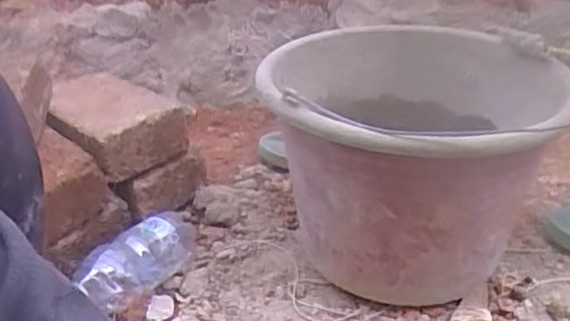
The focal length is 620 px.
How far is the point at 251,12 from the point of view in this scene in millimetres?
1587

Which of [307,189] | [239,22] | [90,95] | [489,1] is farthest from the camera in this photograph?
[239,22]

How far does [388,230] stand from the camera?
1.659 feet

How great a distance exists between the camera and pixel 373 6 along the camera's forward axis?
1.48 m

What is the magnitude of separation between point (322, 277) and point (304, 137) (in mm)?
184

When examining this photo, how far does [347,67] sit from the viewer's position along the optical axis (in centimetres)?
66.0

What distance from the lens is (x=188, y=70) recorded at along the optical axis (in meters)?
1.65

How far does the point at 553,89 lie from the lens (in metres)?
0.56

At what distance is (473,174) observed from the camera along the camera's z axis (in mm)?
462

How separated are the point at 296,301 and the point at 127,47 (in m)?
1.25

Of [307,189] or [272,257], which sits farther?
[272,257]

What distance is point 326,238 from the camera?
0.56 meters

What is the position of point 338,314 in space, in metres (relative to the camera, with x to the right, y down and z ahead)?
(0.049, 0.142, 0.574)

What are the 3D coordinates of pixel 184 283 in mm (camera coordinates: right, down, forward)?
(-100, 122, 621)

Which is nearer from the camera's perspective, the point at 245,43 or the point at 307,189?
the point at 307,189

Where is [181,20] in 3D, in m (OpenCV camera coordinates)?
(-0.274, -0.370, 1.639)

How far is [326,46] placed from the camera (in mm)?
628

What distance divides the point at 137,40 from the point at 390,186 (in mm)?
1356

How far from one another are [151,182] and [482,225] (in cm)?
34.7

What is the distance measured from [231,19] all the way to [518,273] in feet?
3.75

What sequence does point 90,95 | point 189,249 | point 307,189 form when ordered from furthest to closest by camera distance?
point 90,95 → point 189,249 → point 307,189

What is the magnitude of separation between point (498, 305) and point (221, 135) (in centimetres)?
52.3

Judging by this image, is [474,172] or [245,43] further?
[245,43]
